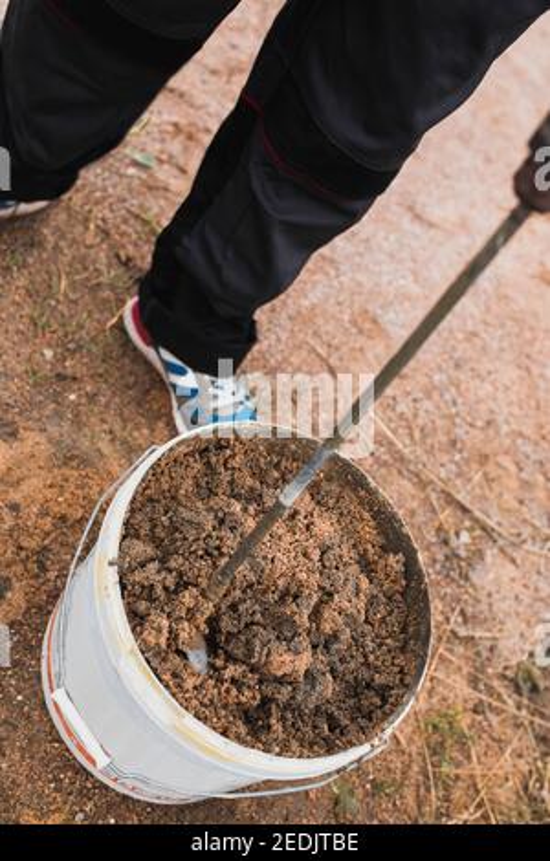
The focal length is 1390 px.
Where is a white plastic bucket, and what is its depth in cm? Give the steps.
Pixel: (142, 706)
Endpoints: (46, 643), (369, 757)
Size in pixels = sqrt((369 - 46)^2 + (757 - 643)^2) = 343 px
Actual size ≈ 30.8 cm
Distance from the camera = focal length * actual size / size in pixels = 1390 * 30.8 / 343 = 124.8 cm
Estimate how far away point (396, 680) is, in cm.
134.0
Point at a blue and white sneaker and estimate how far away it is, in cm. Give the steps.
Pixel: (191, 383)
Endpoints: (123, 319), (235, 422)
Size in pixels = sqrt((235 - 123)^2 + (422 - 319)^2) = 152 px
Actual size ≈ 18.1 cm
Distance from the camera = focal length * actual size / size in pixels = 1390 * 18.1 / 152 = 165.5 cm
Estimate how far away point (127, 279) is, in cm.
178.3
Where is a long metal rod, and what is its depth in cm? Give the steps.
Pixel: (369, 394)
Endpoints: (211, 596), (527, 207)
Size in pixels = sqrt((527 - 211)^2 + (596 - 207)^2) = 501 px
Actual size ≈ 40.1 cm
Distance from the camera = focal length * actual size / size in pixels = 1390 * 40.1 / 501 = 111.3 cm
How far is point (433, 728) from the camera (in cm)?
163.7
